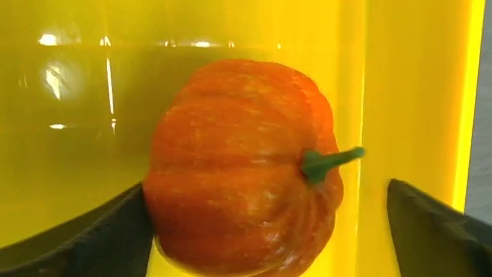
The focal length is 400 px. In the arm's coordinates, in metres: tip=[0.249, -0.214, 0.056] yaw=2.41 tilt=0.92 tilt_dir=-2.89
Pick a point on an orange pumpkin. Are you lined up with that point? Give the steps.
Orange pumpkin: pixel (241, 171)
Spot straight below the gripper: (278, 190)
Gap right in the picture ≈ -0.028 m
Gap up in the picture ≈ 0.015 m
Picture right, in the arm's axes = (cos(yaw), sin(yaw)) = (cos(2.41), sin(2.41)) = (-0.744, 0.668)
Picture up, in the arm's axes = (-sin(yaw), cos(yaw)) = (-0.668, -0.744)
Move = gap right · picture right + gap up · picture up = -0.028 · (-0.744, 0.668) + 0.015 · (-0.668, -0.744) = (0.011, -0.030) m
New position = tip + move = (0.249, -0.214) + (0.011, -0.030) = (0.260, -0.244) m
Length of the move = √(0.011² + (-0.030)²) = 0.032 m
Lined up (within 0.02 m)? 0.032 ≥ 0.02, so no
